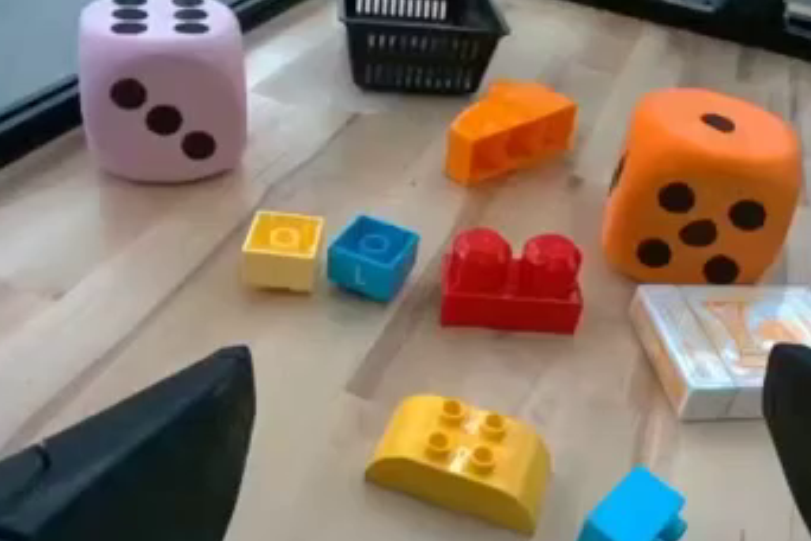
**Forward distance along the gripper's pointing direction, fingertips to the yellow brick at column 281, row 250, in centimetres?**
About 22.5 cm

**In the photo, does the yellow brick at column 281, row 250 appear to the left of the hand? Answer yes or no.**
Yes

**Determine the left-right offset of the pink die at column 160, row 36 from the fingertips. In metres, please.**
Left: 0.151 m

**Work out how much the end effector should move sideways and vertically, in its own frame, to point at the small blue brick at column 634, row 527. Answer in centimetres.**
Right: 4.7 cm, then down: 11.0 cm

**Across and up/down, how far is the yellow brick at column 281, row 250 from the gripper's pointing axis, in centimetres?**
Left: 8.6 cm, then down: 6.6 cm

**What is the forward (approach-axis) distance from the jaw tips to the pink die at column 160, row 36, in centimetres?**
About 28.6 cm

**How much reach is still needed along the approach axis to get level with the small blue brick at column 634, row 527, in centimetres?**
About 9.8 cm

